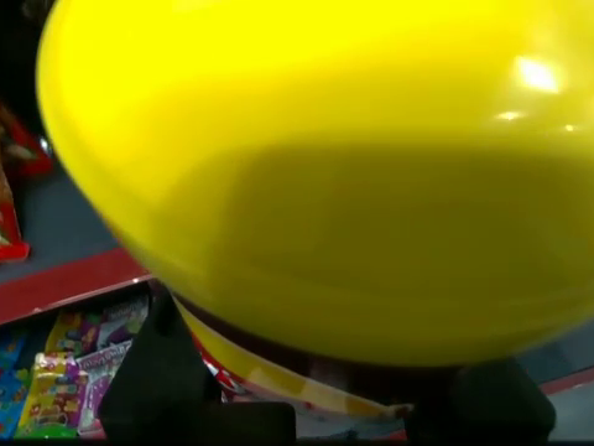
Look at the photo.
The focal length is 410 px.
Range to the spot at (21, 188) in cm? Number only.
45.5

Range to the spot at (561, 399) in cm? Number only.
104.7

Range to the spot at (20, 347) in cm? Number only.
74.8

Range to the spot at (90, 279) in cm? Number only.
35.8

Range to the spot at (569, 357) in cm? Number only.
103.3

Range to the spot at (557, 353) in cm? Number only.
103.4

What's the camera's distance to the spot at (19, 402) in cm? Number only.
67.1

